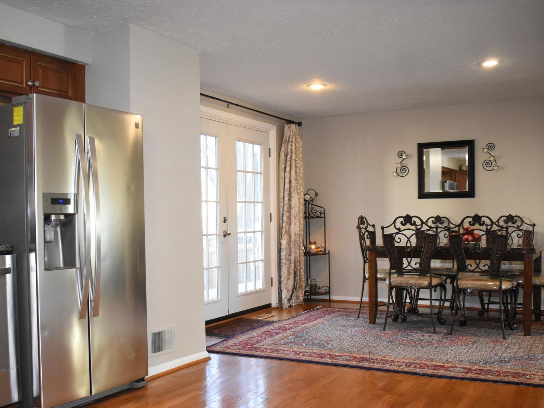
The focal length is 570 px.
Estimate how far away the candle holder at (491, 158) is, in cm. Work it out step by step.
Edges: (486, 143), (492, 171)
True size ≈ 30.4 cm
Size in pixels = sqrt((492 - 486)^2 + (171 - 143)^2) = 29 px
Depth = focal length * true size / size in pixels = 570 * 30.4 / 29 = 597.5 cm
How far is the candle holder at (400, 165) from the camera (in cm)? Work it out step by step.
Edges: (403, 150), (398, 176)
True size ≈ 31.5 cm
Size in pixels = sqrt((403 - 398)^2 + (176 - 150)^2) = 26 px
Depth = focal length * true size / size in pixels = 570 * 31.5 / 26 = 690.6 cm
